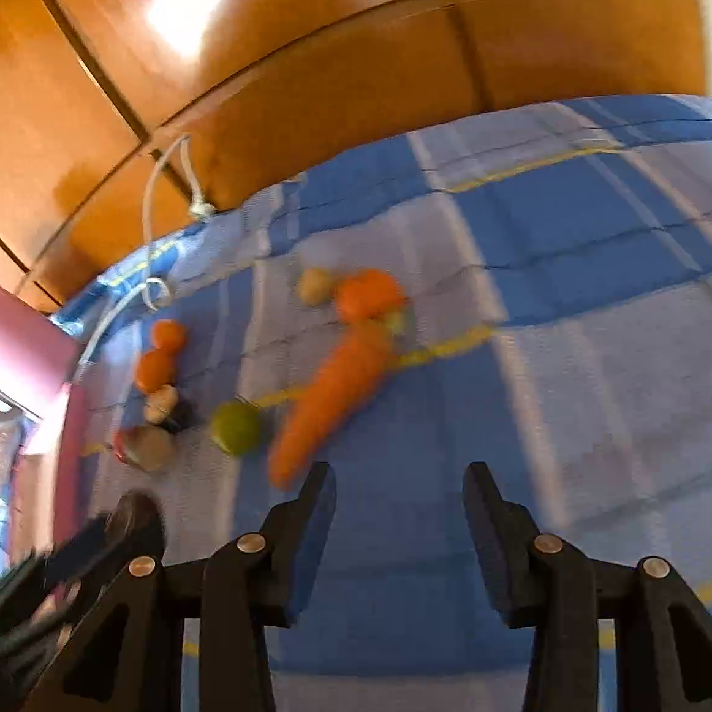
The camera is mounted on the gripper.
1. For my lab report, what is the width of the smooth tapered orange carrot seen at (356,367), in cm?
2.7
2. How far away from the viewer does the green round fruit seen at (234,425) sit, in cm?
19.4
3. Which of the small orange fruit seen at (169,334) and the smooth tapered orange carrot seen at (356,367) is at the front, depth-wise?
smooth tapered orange carrot
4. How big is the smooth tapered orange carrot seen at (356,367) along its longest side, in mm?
99
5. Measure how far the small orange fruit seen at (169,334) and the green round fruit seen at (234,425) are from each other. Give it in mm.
156
